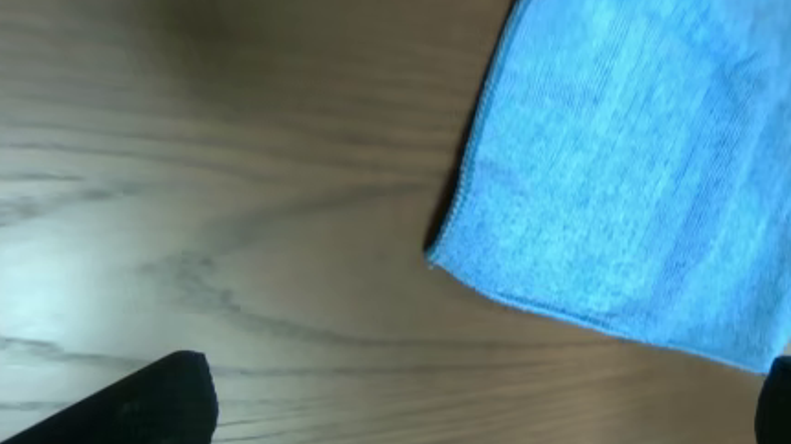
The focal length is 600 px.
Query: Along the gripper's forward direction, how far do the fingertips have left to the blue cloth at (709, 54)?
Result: It's 23.5 centimetres.
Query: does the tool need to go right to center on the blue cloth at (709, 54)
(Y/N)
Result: Y
